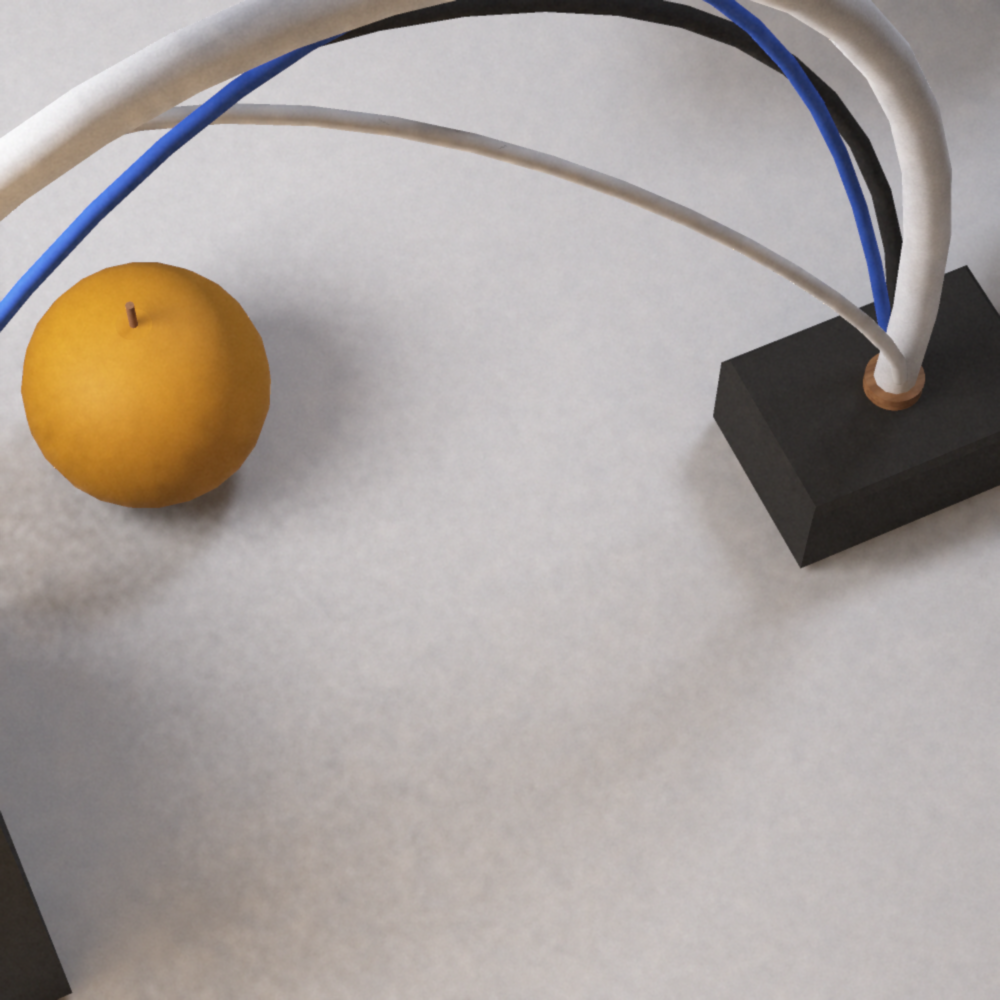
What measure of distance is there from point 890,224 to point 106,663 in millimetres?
262

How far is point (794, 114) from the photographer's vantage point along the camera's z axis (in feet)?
2.869

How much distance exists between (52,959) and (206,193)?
0.273 m

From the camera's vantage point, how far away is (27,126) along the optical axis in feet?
1.668

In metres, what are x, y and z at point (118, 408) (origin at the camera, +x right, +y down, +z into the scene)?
(-0.108, -0.026, 0.748)

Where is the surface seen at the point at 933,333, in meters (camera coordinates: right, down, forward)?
(0.130, -0.050, 0.791)

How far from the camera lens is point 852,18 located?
23.49 inches

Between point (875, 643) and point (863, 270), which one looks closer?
point (875, 643)

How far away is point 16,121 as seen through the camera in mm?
871

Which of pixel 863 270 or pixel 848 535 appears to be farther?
pixel 863 270

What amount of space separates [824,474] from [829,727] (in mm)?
74

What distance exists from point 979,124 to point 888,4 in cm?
5.7

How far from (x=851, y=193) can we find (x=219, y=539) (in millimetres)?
223

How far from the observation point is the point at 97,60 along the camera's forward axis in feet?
2.897

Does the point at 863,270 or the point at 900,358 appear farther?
the point at 863,270

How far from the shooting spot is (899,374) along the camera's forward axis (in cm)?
75.9

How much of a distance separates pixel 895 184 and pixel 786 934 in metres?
0.261

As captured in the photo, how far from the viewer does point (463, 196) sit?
2.814ft

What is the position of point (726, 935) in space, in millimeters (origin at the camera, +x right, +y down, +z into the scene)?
(64, 122, 739)

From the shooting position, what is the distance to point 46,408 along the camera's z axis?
758mm

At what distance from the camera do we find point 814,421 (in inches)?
30.57
